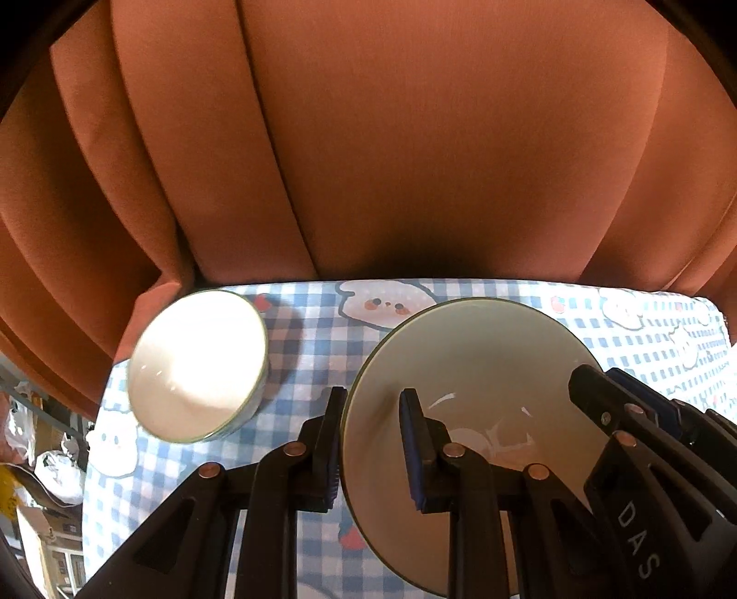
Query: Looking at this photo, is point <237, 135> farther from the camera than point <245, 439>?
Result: No
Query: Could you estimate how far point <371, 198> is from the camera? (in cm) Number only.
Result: 22.2
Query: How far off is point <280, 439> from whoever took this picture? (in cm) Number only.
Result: 20.6
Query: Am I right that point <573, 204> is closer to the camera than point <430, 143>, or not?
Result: No
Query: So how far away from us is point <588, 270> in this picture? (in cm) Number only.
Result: 29.1
